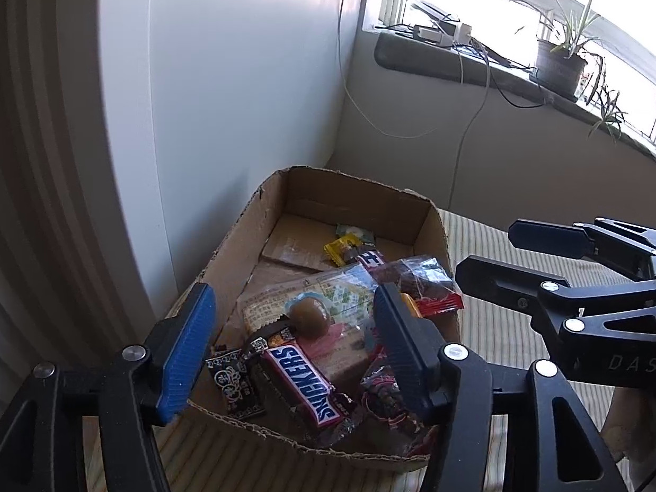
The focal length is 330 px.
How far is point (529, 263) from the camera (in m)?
0.34
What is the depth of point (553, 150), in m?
0.57
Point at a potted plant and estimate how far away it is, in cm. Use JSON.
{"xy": [555, 64], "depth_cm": 51.7}
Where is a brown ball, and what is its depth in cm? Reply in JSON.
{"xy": [308, 315], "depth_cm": 19.5}
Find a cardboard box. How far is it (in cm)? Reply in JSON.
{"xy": [275, 243], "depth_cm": 31.8}
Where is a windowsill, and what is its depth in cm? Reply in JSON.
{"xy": [396, 52], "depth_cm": 63.4}
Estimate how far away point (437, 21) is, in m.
0.65
